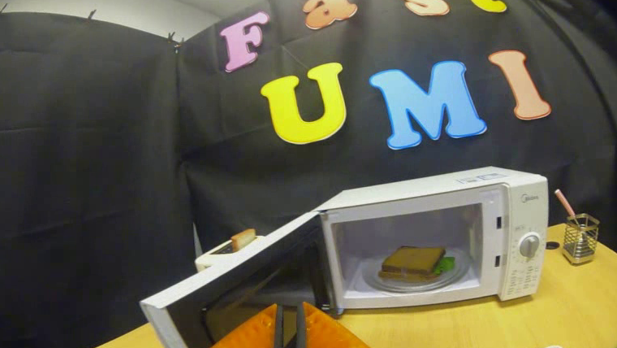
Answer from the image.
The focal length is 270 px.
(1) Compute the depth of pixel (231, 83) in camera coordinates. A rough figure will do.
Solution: 41 in
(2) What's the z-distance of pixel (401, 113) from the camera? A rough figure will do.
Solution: 32 in
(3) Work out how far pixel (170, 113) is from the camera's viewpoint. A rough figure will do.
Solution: 42 in
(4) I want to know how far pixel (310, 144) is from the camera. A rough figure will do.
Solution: 37 in
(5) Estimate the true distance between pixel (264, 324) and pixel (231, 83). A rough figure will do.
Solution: 44 in
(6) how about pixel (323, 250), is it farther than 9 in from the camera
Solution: Yes
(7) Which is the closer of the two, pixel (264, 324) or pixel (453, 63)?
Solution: Pixel (264, 324)
